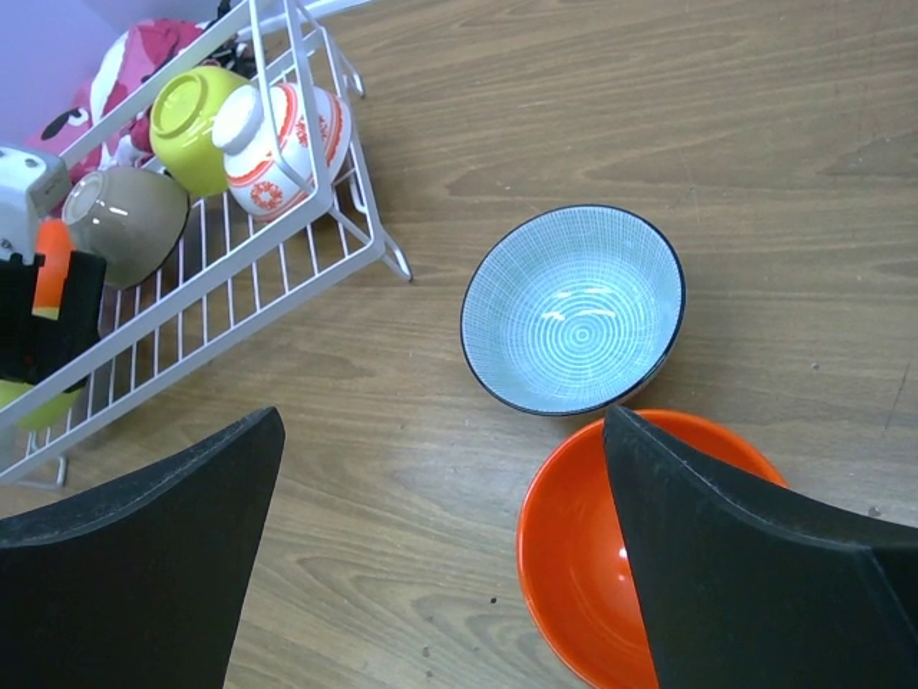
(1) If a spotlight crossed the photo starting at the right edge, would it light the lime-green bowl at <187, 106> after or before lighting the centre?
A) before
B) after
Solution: B
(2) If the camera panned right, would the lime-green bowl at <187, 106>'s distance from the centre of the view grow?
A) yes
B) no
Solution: A
